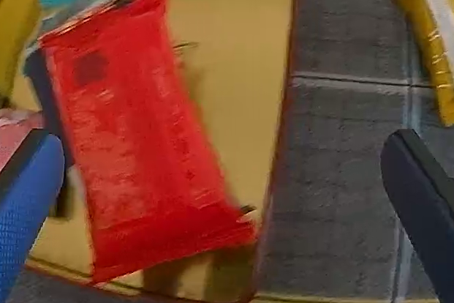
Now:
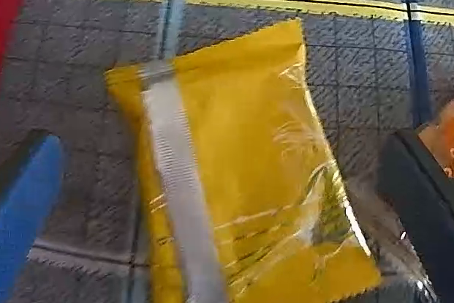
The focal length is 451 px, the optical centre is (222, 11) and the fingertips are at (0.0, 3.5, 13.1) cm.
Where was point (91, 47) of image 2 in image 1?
out of view
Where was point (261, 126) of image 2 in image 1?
out of view
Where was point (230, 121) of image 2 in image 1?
out of view
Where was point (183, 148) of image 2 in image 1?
[444, 6]
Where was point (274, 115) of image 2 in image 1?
out of view
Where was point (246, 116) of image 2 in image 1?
out of view
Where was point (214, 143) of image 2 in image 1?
out of view
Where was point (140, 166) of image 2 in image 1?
[417, 18]
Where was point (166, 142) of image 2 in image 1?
[435, 2]
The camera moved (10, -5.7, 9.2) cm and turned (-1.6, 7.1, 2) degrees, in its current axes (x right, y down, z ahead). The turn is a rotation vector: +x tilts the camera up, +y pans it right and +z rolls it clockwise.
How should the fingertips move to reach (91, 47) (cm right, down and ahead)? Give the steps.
In image 1: out of view, so can't triangulate
Estimated depth ≈ 17.5 cm
Right of the camera ≈ -5.3 cm
Down from the camera ≈ 1.4 cm
From the fingertips = (right, down, depth) - fingertips = (-5.3, 1.4, 17.5) - (0.0, 3.5, 13.1) = (-5.3, -2.1, 4.4) cm
Between the fingers? no
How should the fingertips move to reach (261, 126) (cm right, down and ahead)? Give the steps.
In image 1: out of view, so can't triangulate
Estimated depth ≈ 13.9 cm
Right of the camera = (x - centre x) * depth / focal length = (261 - 222) * 13.9 / 451 = 1.2 cm
Down from the camera = (y - centre y) * depth / focal length = (126 - 11) * 13.9 / 451 = 3.5 cm
From the fingertips = (right, down, depth) - fingertips = (1.2, 3.5, 13.9) - (0.0, 3.5, 13.1) = (1.2, 0.0, 0.8) cm
Between the fingers? maybe
